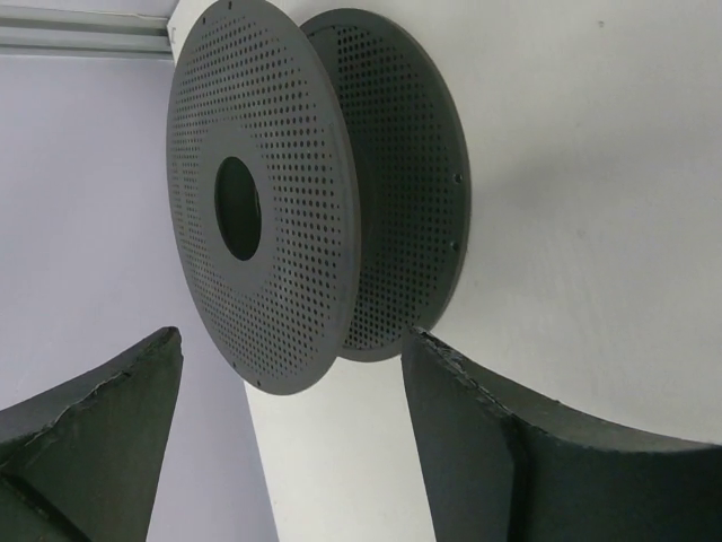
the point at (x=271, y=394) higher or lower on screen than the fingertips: Lower
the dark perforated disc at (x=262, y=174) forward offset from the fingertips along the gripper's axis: 10 centimetres
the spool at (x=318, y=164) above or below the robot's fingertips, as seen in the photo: Above
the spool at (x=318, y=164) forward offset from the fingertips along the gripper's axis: 7 centimetres
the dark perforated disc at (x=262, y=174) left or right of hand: Left
